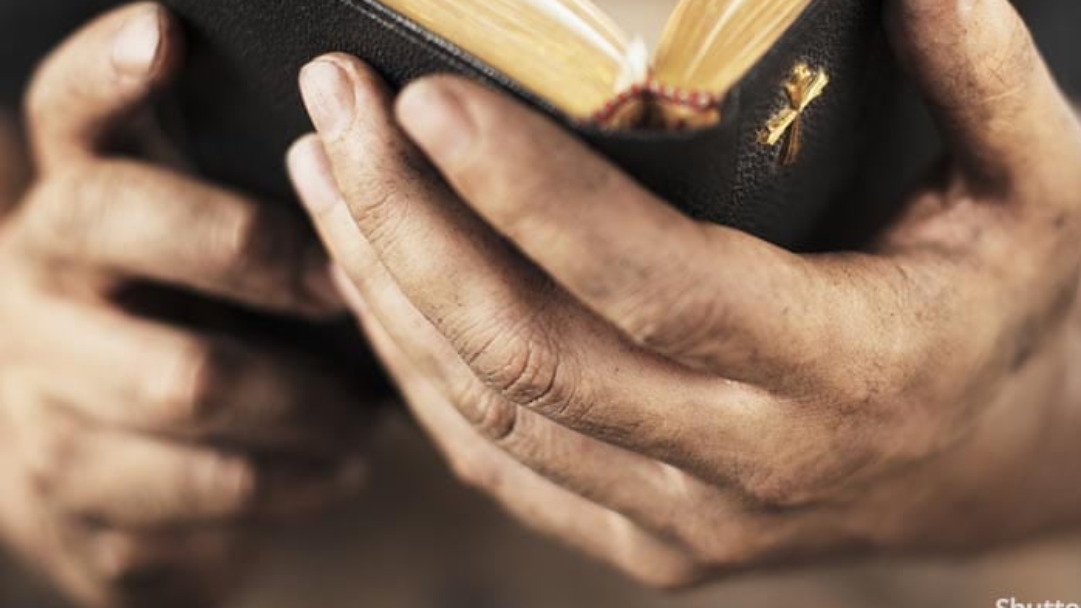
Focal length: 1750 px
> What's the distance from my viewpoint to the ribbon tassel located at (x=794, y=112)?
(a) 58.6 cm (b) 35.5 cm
b
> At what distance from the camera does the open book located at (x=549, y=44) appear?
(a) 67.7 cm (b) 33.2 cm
b
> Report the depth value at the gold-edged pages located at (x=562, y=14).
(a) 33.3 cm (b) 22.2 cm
a
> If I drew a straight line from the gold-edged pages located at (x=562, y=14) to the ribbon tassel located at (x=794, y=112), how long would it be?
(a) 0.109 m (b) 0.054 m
b
